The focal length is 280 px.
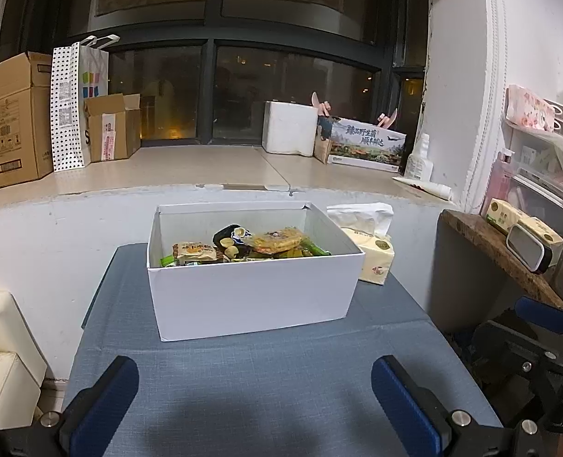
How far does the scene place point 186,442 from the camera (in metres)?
0.21

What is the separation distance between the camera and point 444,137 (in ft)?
2.60

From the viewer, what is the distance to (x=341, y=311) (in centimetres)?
42.1

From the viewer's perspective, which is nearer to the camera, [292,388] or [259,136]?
[292,388]

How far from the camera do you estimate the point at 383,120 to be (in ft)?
3.13

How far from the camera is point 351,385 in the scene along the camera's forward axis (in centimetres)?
31.2

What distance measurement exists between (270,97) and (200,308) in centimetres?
93.5

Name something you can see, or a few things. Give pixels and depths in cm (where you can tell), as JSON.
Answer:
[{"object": "blue-clothed table", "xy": [262, 441], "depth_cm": 23.2}, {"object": "tissue pack", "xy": [371, 256]}, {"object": "white box", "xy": [253, 295], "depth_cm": 34.6}]

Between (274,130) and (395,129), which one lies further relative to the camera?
(395,129)

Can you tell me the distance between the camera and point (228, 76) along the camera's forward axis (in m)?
0.96

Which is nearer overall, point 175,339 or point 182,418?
point 182,418

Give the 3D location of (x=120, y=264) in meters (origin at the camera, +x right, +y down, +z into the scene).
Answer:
(-0.314, 0.061, 0.489)

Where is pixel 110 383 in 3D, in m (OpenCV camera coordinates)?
(-0.060, 0.052, 0.074)

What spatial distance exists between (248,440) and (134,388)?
0.689ft

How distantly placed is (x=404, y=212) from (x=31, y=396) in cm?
121.0

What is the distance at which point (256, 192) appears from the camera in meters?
0.59

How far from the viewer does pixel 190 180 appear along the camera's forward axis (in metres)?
0.58

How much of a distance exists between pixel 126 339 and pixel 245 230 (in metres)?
0.27
